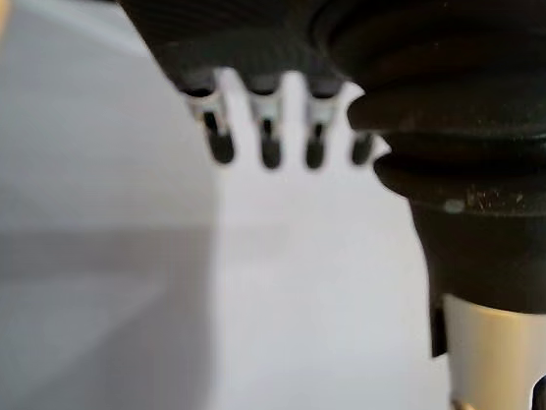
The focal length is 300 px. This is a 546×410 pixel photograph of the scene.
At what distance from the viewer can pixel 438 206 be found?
75 millimetres

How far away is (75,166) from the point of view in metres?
0.566

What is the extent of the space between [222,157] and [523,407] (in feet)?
0.563

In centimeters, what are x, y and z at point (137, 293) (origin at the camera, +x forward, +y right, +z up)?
(54.4, -24.7, -16.3)

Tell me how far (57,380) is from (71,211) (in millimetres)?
274

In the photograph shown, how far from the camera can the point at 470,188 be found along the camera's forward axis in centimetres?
6.6

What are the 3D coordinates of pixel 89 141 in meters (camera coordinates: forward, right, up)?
(0.584, -0.347, 0.119)

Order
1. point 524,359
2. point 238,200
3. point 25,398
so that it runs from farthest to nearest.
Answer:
point 238,200 → point 25,398 → point 524,359

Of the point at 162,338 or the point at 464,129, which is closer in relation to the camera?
the point at 464,129

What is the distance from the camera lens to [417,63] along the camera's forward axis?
67 millimetres

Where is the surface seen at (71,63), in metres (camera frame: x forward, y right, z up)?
(0.600, -0.386, 0.269)

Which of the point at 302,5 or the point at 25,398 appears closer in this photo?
the point at 302,5

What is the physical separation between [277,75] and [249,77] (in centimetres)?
1.0

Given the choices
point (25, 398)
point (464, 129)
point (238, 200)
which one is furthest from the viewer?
point (238, 200)

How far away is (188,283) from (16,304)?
261mm

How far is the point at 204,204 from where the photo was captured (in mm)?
635

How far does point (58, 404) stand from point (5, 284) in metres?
0.204

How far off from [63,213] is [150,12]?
56.7 cm

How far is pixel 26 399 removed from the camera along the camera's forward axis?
1.432 feet

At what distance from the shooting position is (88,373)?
0.480 m

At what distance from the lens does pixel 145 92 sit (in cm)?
65.0

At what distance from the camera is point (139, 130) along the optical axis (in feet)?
2.035
